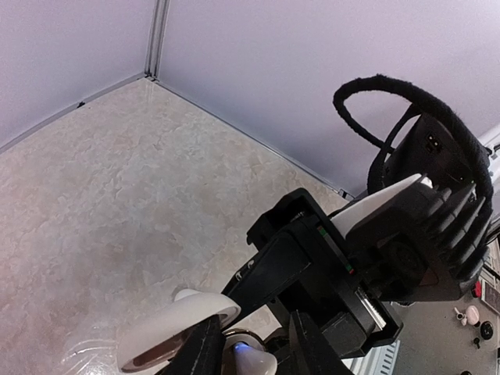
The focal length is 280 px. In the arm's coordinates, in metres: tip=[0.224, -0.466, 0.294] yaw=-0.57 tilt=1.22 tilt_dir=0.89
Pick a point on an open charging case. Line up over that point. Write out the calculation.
Open charging case: pixel (176, 323)
Going straight down, the gripper lands at: (250, 327)
Gap right in the image: about -0.028 m
Gap up in the image: about -0.004 m
Image right, in the arm's axes = (cos(yaw), sin(yaw)) = (cos(-0.57), sin(-0.57)) = (0.842, -0.540)
Image up, in the arm's axes = (-sin(yaw), cos(yaw)) = (0.540, 0.842)
Move = gap right * image right + gap up * image up = -0.028 * (0.842, -0.540) + (-0.004) * (0.540, 0.842) = (-0.026, 0.012) m
Target = tip + move = (0.224, -0.466) + (-0.026, 0.012) = (0.198, -0.454) m
Length of the move = sqrt((-0.026)^2 + 0.012^2) = 0.029 m
Lined up to begin with (within 0.02 m)? 0.029 >= 0.02, so no
